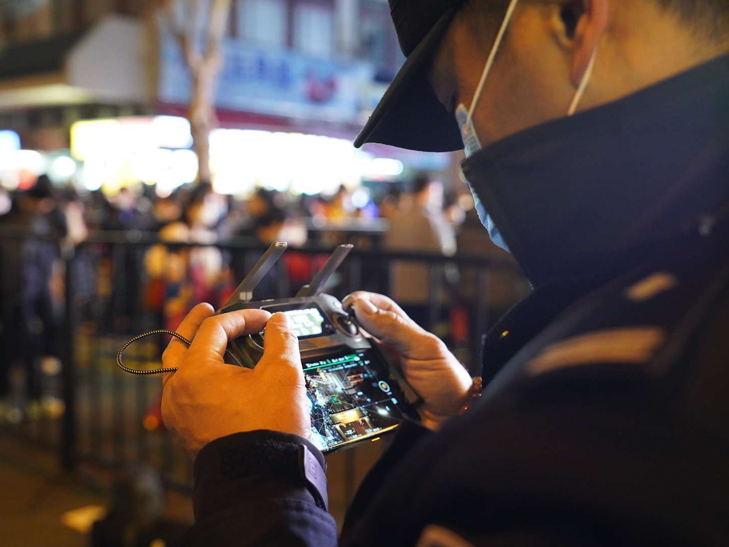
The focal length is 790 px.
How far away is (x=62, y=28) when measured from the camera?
20.6m

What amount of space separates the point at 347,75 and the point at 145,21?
6216mm

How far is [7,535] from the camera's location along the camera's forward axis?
13.6 ft

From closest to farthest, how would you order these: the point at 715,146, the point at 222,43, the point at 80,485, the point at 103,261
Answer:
the point at 715,146 → the point at 80,485 → the point at 103,261 → the point at 222,43

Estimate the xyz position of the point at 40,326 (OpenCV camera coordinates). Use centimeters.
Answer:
(-269, 44, 652)

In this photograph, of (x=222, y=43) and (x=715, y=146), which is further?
(x=222, y=43)

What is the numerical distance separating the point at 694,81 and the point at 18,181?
22.7 meters

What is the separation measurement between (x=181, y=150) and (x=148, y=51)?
2.29 meters

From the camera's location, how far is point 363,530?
2.59ft

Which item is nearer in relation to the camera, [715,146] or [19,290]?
[715,146]

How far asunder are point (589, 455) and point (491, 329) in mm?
453

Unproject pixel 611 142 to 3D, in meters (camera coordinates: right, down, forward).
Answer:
(0.27, -0.14, 0.87)

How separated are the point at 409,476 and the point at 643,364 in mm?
249

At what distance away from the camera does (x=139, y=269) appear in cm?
522

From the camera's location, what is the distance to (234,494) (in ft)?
3.46

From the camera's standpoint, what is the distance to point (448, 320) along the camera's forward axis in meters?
6.43

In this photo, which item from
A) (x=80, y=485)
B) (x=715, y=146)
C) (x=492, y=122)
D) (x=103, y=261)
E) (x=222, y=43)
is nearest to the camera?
(x=715, y=146)

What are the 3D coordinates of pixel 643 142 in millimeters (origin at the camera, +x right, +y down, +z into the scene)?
(295, -139, 849)

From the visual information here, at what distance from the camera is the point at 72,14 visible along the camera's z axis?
20547 mm

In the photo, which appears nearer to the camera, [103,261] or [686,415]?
[686,415]

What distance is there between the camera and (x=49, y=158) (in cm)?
2069

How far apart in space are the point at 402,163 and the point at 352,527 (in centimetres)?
2553

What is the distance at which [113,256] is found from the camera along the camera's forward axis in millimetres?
4978
